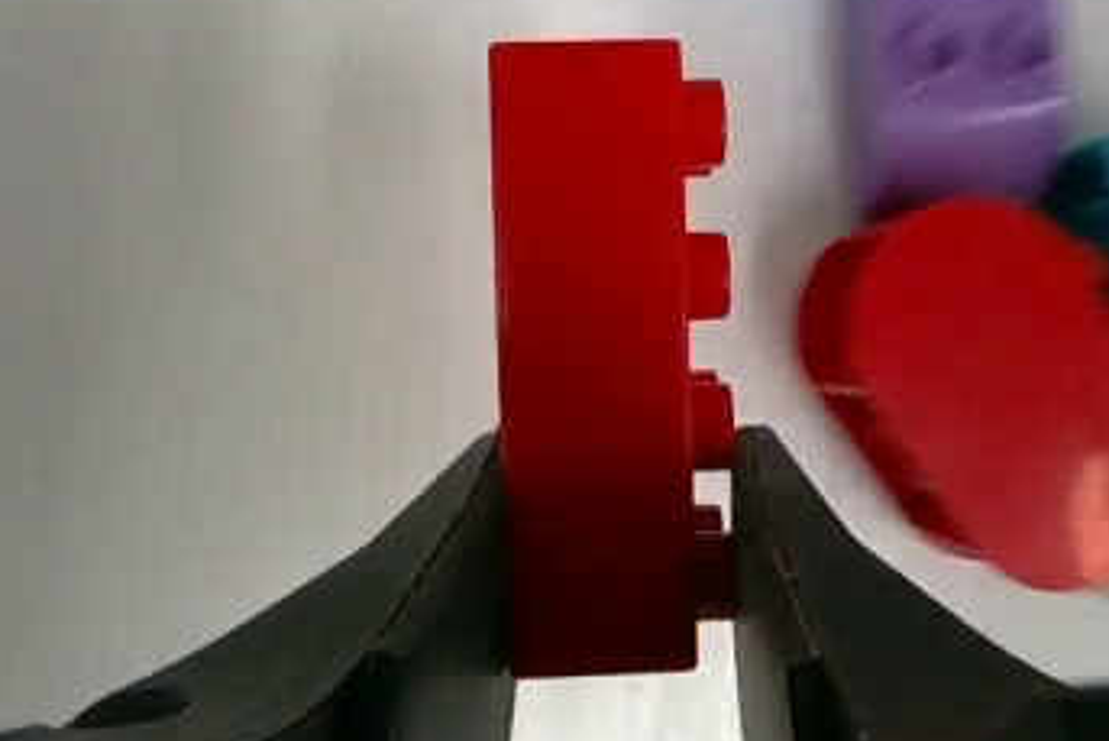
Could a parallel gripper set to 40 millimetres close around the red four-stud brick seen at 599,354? Yes.
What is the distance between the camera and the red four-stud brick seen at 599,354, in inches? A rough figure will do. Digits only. 5
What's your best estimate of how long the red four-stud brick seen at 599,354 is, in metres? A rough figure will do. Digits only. 0.06
